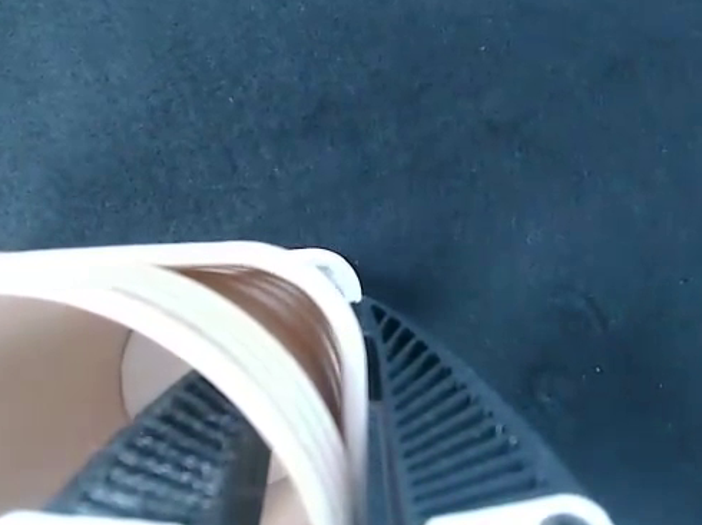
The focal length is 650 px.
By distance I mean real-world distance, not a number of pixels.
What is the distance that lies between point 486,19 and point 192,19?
11.1cm

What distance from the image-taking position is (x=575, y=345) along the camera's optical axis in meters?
0.240

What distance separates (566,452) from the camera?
0.240 meters

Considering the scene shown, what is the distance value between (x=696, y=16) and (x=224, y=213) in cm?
19.1

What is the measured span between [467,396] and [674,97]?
0.186m

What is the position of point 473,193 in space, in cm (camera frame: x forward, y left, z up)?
(24.2, -4.6, 2.6)

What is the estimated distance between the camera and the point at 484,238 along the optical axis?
242 millimetres

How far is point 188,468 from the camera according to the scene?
0.091 meters

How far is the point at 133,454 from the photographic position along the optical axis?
0.092 metres

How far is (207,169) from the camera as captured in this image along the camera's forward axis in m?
0.245

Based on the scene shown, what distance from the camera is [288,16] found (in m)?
0.244

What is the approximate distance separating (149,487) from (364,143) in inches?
6.90

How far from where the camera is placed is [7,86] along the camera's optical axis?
0.247m

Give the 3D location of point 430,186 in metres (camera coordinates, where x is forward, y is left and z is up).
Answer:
(0.242, -0.030, 0.028)

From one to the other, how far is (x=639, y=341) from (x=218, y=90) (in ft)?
0.597

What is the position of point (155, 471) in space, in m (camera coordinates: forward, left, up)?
(0.090, 0.027, -0.028)

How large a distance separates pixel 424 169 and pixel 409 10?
0.061m

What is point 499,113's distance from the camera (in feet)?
0.792
